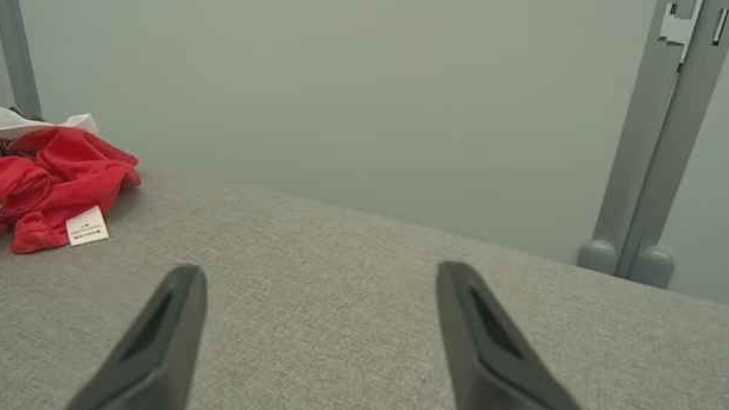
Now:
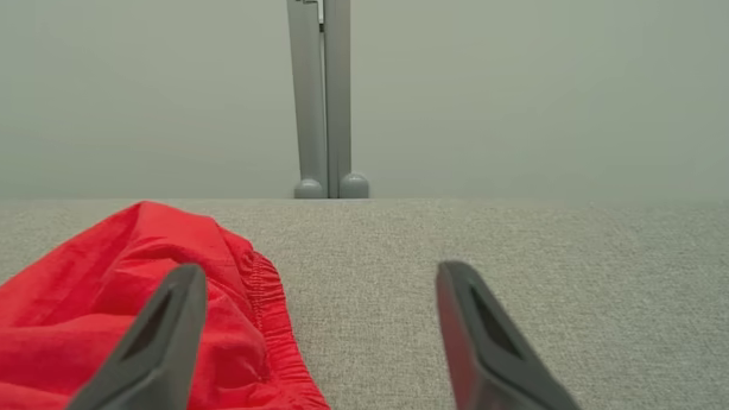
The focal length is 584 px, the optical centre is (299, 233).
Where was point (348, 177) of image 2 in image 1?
[651, 250]
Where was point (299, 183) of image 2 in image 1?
[589, 243]
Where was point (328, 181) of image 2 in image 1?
[624, 248]
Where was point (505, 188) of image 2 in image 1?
out of view
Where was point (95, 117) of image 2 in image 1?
[383, 123]
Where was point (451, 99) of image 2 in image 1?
out of view
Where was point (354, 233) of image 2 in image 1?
out of view
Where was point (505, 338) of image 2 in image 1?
on the gripper
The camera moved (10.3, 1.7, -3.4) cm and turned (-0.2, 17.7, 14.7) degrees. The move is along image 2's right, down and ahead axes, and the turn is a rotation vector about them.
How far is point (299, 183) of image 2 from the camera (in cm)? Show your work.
In image 1: (589, 243)
Lens distortion: small
Corrected for the turn = (589, 243) rotated by (0.2, -17.7, -14.7) degrees = (384, 195)
Parallax in x = 384 - 299 = 85 px
Pixels from centre = 384 - 299 = 85 px
Depth = (focal length * move right - pixels from centre * move ahead) / parallax = (584 * 10.3 - 85 * (-3.4)) / 85 = (6015.2 - (-289)) / 85 = 6304.2 / 85 = 74.2 cm
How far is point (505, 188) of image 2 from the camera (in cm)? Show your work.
In image 1: out of view, so can't triangulate
Depth ≈ 72.1 cm
